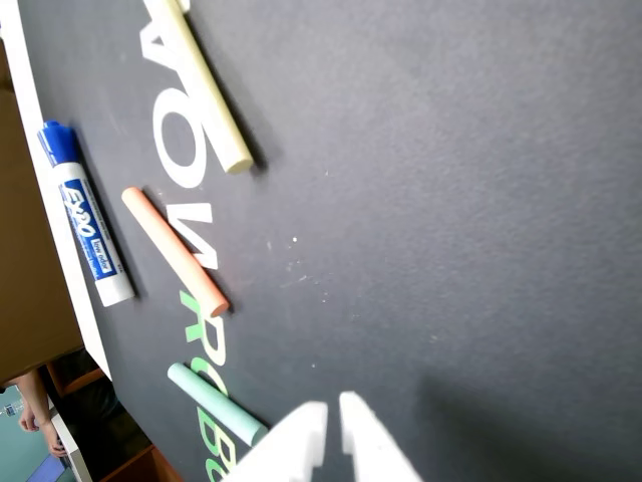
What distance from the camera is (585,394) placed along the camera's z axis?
0.070 meters

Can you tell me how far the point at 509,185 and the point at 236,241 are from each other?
9.8cm

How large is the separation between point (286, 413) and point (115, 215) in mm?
158

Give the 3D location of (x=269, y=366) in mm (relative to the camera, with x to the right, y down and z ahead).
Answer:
(-21, 50, 146)

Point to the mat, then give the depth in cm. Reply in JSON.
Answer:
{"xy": [451, 201], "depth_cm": 7.7}

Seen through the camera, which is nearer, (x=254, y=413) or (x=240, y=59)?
(x=240, y=59)

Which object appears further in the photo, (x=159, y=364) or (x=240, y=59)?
(x=159, y=364)

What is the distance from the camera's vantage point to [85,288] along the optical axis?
32.4 centimetres

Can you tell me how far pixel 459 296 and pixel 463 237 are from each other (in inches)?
0.57

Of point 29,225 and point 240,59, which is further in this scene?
point 29,225

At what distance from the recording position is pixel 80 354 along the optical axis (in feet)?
4.785

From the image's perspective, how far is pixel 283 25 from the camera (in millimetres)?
93

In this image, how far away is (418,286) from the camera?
88 mm

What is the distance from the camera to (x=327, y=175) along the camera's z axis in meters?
0.097

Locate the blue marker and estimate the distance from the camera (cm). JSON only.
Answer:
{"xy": [85, 226], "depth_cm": 21.7}

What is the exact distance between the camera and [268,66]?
10.0 centimetres

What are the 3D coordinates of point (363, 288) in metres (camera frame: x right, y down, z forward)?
(0.013, 0.012, 0.100)

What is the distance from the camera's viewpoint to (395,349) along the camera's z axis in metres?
0.099

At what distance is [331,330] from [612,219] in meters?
0.079
